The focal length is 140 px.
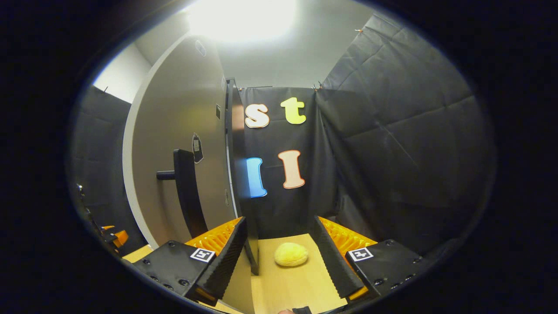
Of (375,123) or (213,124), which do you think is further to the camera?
(375,123)

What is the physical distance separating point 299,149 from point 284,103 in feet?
1.641

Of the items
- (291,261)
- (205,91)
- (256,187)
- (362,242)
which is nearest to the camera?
(362,242)

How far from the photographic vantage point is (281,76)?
117.7 cm

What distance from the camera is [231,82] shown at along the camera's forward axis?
1.483 feet

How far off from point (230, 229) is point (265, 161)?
34.74 inches

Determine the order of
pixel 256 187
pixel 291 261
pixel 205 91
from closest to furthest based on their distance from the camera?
1. pixel 205 91
2. pixel 291 261
3. pixel 256 187

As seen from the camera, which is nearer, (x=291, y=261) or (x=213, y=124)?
(x=213, y=124)

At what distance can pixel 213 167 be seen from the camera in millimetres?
305

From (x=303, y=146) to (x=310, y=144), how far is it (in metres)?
0.064

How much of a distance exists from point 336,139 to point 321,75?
2.920 ft

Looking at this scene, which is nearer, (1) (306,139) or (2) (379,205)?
(2) (379,205)

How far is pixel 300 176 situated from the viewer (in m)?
1.016

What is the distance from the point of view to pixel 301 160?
40.96 inches

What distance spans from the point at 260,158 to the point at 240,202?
59.0cm

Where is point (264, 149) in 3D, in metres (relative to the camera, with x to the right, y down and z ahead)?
(-0.106, -0.084, 1.011)

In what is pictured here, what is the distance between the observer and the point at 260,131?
3.409ft

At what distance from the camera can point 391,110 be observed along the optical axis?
1.343 feet

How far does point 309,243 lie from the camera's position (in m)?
0.689

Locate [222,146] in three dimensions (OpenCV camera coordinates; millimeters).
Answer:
(-172, -45, 393)

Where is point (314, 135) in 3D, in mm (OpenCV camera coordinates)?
(293, -227, 1093)

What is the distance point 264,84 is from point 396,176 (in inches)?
53.34

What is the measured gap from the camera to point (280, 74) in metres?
1.169
